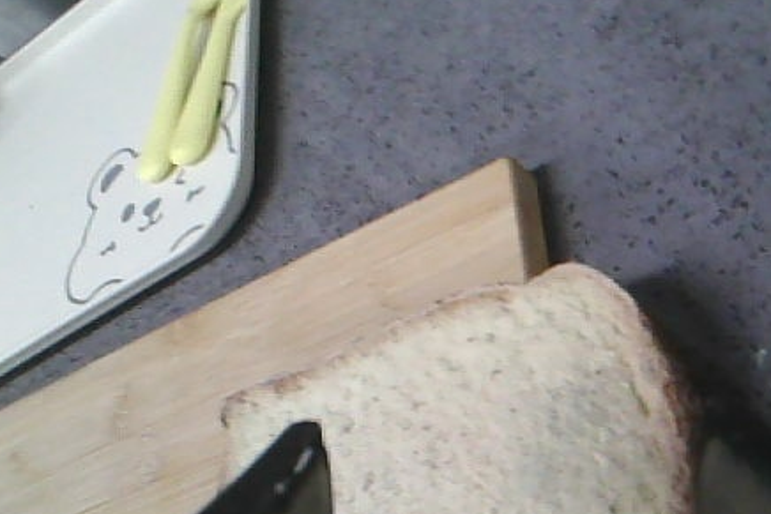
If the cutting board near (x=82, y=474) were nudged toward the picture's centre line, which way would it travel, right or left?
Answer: Right
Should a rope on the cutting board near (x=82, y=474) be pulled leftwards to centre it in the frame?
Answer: No
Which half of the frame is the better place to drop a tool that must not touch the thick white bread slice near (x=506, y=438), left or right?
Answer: Left
